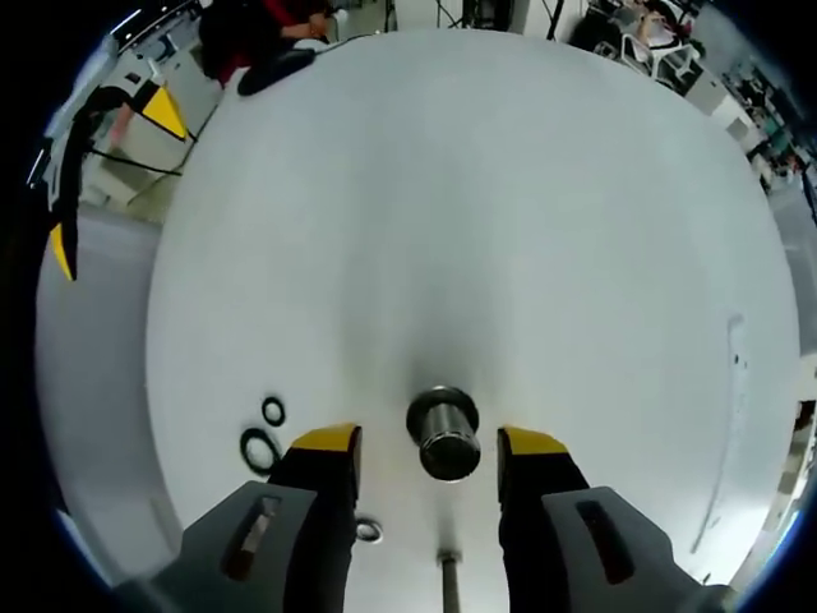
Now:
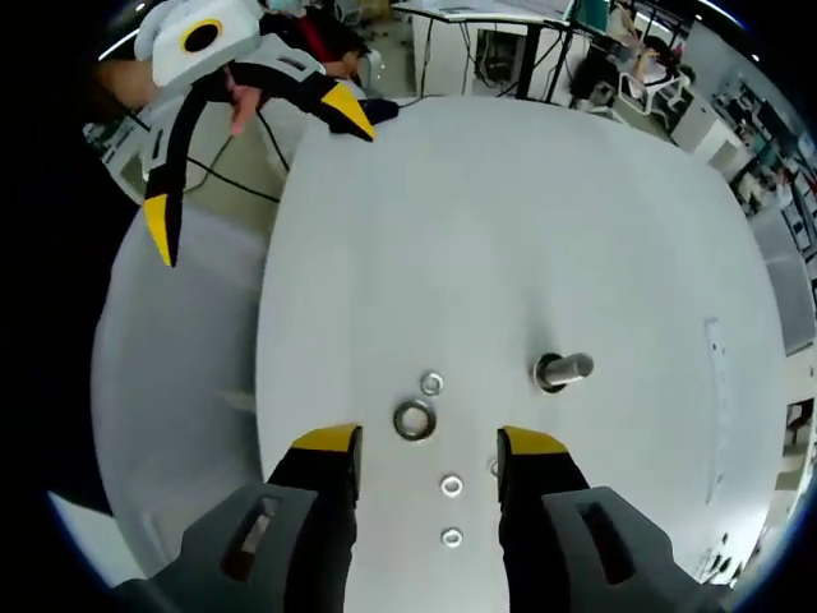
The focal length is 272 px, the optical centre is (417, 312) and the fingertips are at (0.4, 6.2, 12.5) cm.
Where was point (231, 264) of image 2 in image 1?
[127, 261]
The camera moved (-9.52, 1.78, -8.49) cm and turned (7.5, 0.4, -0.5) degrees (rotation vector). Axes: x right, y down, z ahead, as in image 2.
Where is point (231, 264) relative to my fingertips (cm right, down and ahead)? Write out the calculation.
Same point in image 1: (127, 261)
Lens distortion: too large to triangulate
Depth ≈ 24.3 cm
Right of the camera ≈ -20.4 cm
Down from the camera ≈ -5.2 cm
From the fingertips = (right, down, depth) − fingertips = (-20.4, -5.2, 24.3) − (0.4, 6.2, 12.5) = (-20.8, -11.4, 11.8) cm
Between the fingers? no
